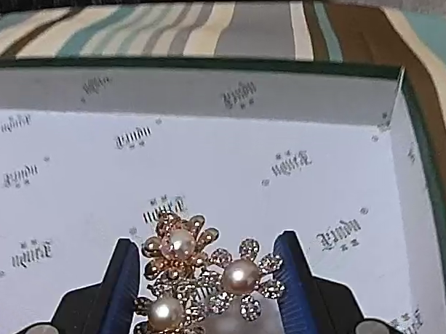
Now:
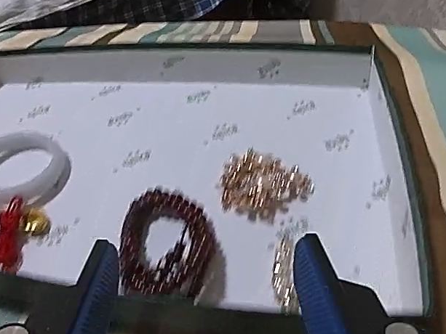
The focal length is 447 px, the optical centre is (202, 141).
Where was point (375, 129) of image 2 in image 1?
[399, 206]
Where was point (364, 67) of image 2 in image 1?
[384, 96]
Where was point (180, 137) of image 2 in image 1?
[98, 216]
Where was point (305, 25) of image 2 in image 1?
[297, 12]
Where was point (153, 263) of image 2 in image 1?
out of view
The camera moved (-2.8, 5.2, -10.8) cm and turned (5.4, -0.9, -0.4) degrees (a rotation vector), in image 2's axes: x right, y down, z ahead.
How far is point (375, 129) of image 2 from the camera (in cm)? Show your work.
In image 1: (399, 206)
Lens distortion: too large to triangulate
Estimated depth ≈ 27.7 cm
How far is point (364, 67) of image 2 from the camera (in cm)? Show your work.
In image 1: (384, 96)
Lens distortion: too large to triangulate
Estimated depth ≈ 30.5 cm
